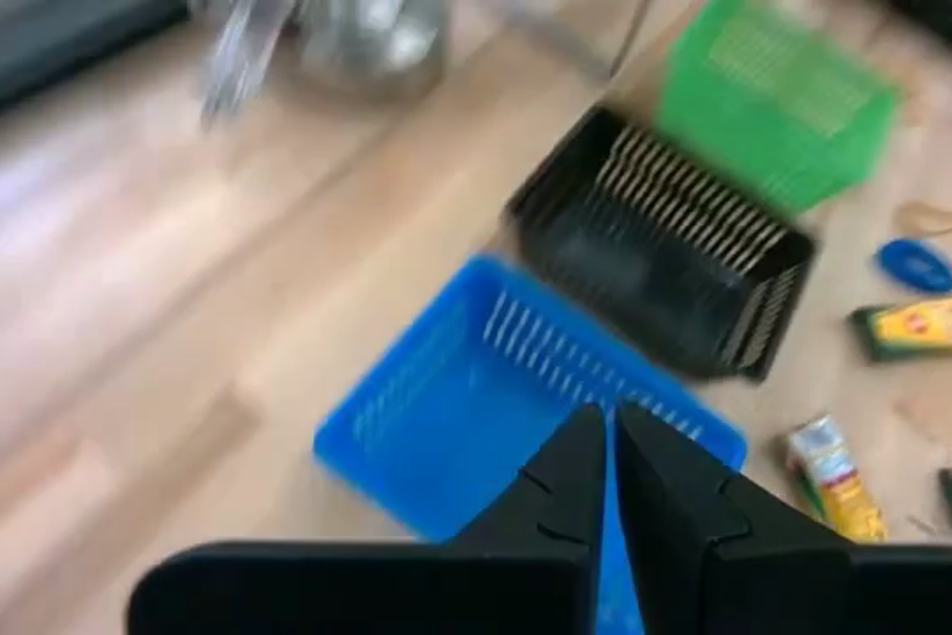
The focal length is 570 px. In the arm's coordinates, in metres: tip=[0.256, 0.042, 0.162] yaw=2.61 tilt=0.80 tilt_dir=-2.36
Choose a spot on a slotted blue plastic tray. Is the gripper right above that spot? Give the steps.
Slotted blue plastic tray: pixel (505, 358)
Going straight down, the gripper lands at: (484, 515)
Offset right in the picture ≈ 0.006 m
Offset up in the picture ≈ 0.080 m
Picture right, in the arm's axes = (cos(yaw), sin(yaw)) = (cos(2.61), sin(2.61)) = (-0.862, 0.507)
Picture up, in the arm's axes = (-sin(yaw), cos(yaw)) = (-0.507, -0.862)
Move = offset right × picture right + offset up × picture up = 0.006 × (-0.862, 0.507) + 0.080 × (-0.507, -0.862) = (-0.046, -0.066) m
New position = tip + move = (0.256, 0.042) + (-0.046, -0.066) = (0.210, -0.024) m
Length of the move = √((-0.046)² + (-0.066)²) = 0.080 m
Lined up (within 0.02 m)? 0.080 ≥ 0.02, so no
